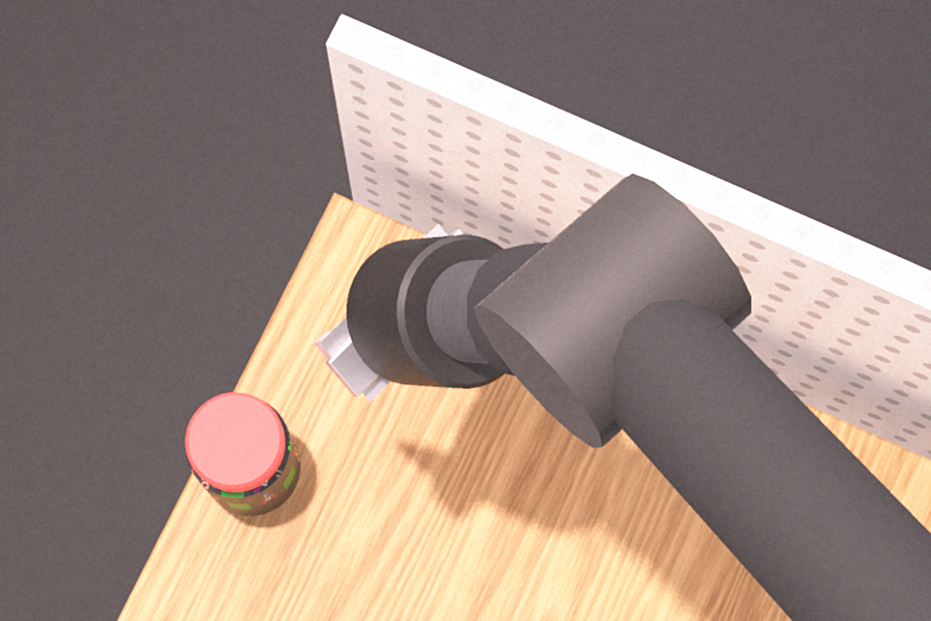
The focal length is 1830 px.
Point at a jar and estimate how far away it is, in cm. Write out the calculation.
Location: (242, 454)
Endpoints: (196, 477), (288, 431)
Size in pixels = √((288 - 196)² + (477 - 431)²) = 103 px
Real size ≈ 5.8 cm
Distance = focal length × real size / size in pixels = 1830 × 5.8 / 103 = 103.0 cm
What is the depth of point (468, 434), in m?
1.146
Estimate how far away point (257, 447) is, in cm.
104.3
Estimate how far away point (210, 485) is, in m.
1.055
